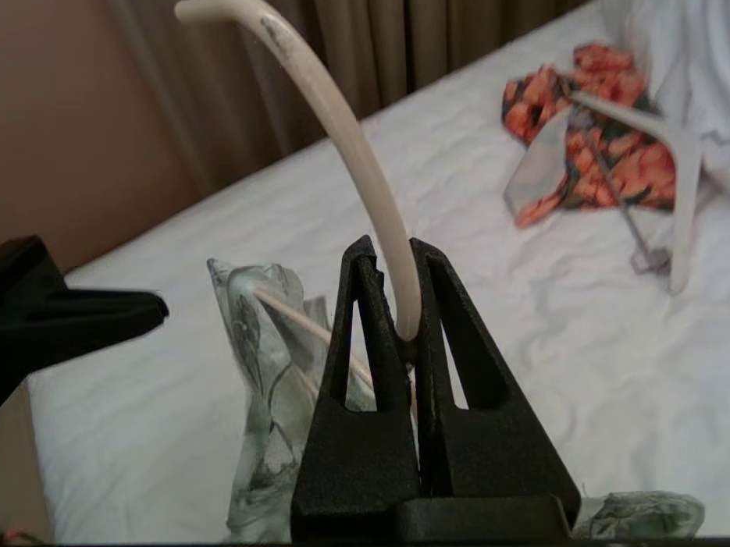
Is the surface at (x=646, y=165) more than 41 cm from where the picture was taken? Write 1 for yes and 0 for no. 1
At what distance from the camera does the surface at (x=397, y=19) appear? roughly 154.6 cm
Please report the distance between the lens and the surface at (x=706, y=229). roughly 73.8 cm
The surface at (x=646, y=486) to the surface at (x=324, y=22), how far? roughly 143.3 cm
